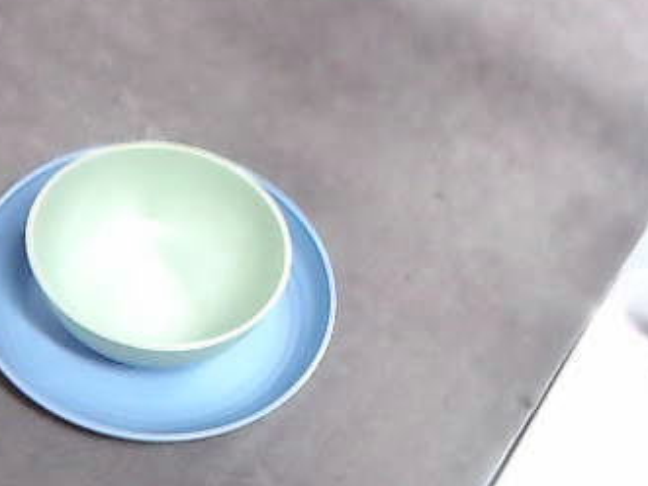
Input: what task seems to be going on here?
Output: it could be stacking or unstacking dishes, since a bowl is sitting on a plate, but it's hard to be sure from one photo.
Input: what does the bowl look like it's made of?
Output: it looks like smooth plastic or something similar.
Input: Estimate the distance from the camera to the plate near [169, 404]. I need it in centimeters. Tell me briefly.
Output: The plate near [169, 404] is at a depth of 46.2 centimetres.
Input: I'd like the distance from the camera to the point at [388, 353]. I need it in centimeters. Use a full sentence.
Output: The camera sees the point at [388, 353] at a depth of 52.7 centimetres.
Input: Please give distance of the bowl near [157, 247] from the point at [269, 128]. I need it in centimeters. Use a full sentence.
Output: In the real scene, the bowl near [157, 247] and the point at [269, 128] are separated by 14.5 centimetres, point to point.
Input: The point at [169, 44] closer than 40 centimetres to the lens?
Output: nope
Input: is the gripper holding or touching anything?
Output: nothing that can be seen, no gripper is clearly in view
